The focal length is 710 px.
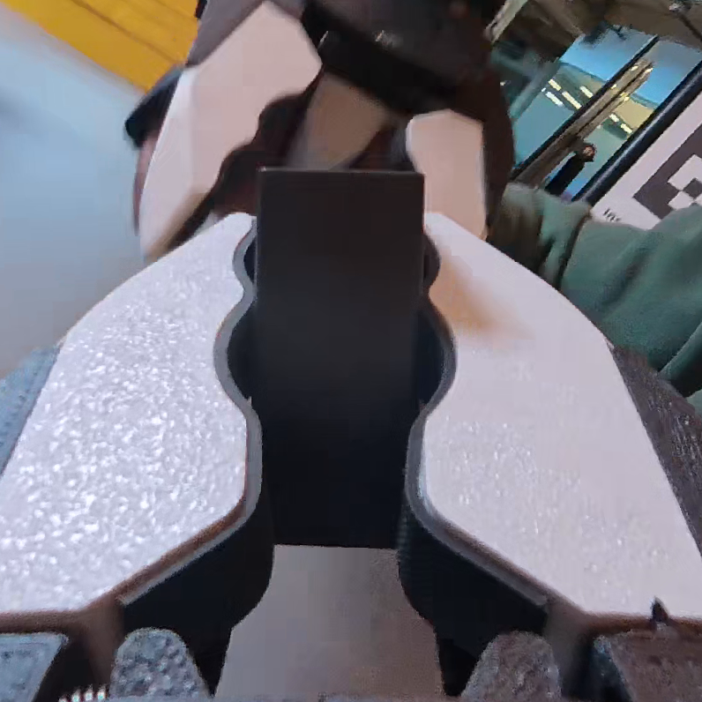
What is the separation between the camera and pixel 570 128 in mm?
953

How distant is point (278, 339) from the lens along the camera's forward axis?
0.099 m

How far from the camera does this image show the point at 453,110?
0.220m

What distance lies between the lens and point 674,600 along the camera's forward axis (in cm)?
6.8

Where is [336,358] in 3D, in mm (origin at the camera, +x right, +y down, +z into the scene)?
(-2, 0, 100)

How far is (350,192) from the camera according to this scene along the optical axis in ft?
0.317

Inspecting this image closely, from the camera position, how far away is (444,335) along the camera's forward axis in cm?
9.8

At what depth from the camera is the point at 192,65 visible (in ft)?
0.602

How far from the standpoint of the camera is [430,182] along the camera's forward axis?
0.664 feet

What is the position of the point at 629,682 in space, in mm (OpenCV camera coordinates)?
(23, 27, 62)

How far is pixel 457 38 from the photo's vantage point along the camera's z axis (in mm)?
230
